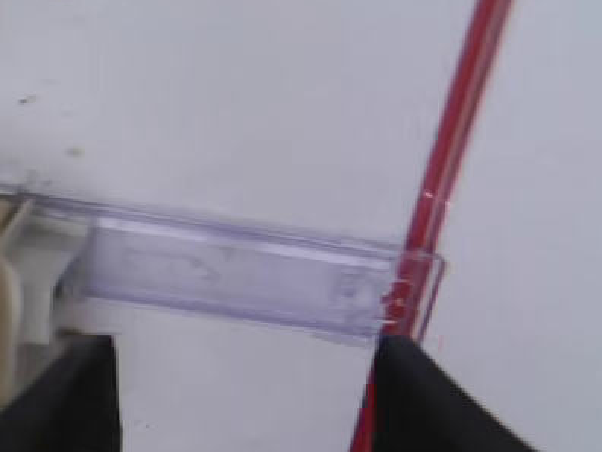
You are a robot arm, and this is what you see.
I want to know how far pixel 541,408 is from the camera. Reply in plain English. About 280mm from the camera.
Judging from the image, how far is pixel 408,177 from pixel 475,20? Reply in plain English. It comes to 52mm.
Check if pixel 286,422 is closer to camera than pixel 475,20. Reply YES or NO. NO
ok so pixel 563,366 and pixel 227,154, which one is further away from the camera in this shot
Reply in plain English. Pixel 563,366 is farther.
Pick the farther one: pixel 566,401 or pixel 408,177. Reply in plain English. Looks like pixel 566,401.
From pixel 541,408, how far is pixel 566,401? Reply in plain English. Somewhere around 9mm.
